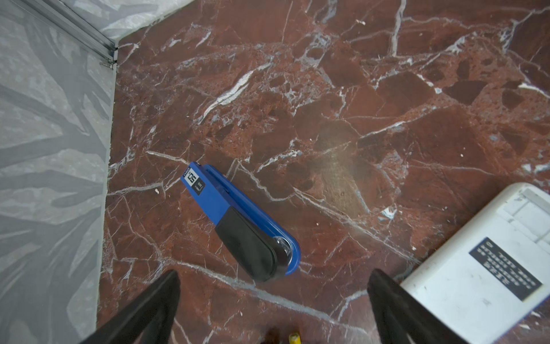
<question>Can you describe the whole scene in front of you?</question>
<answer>I'm looking down at a reddish-brown, marble-patterned surface with pale veins, where a blue and black stapler lies near the middle. A white device with a dark label is at the right, and a pale grey patterned surface runs along the left. The dark, blurry tips of my gripper show at the bottom edge.</answer>
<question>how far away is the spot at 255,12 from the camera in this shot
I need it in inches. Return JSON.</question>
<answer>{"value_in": 10.8}</answer>
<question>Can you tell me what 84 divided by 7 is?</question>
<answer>84 divided by 7 is 12.</answer>
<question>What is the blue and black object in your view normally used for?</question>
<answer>It's normally used for fastening sheets of paper together with staples.</answer>
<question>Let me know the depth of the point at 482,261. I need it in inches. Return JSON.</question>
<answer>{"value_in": 5.7}</answer>
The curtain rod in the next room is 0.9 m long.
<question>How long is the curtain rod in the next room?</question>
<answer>The curtain rod in the next room is 0.9 m long.</answer>
